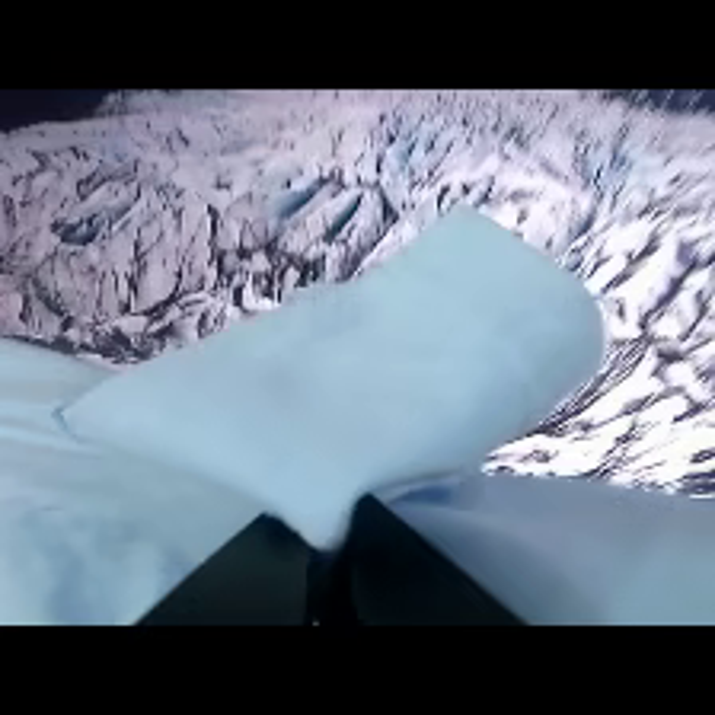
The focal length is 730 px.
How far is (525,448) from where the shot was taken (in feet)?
1.58

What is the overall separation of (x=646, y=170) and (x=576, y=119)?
6.5cm

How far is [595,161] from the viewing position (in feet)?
1.67

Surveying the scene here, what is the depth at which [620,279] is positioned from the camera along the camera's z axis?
0.48 meters

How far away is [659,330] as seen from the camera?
46.5cm

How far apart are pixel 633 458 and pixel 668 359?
66mm

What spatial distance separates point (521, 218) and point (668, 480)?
0.661 ft

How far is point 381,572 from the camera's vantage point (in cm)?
11.5

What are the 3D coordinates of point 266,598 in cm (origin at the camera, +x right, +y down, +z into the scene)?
(-0.6, 2.9, 10.6)

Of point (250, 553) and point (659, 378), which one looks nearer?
point (250, 553)

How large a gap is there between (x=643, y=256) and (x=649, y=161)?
7.1 centimetres

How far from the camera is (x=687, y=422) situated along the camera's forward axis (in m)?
0.45

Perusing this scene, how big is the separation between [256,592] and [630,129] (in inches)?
20.03

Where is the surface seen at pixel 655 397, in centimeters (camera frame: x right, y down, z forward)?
(21.5, 0.0, 45.6)

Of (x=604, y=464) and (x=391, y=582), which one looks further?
(x=604, y=464)

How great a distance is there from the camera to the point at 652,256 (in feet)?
1.56

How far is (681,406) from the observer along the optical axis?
1.476 feet

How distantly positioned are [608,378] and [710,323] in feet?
0.21

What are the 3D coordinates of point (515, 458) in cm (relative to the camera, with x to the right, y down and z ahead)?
(13.5, 4.0, 48.2)

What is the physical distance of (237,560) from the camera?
0.12 meters

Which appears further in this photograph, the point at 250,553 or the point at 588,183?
the point at 588,183
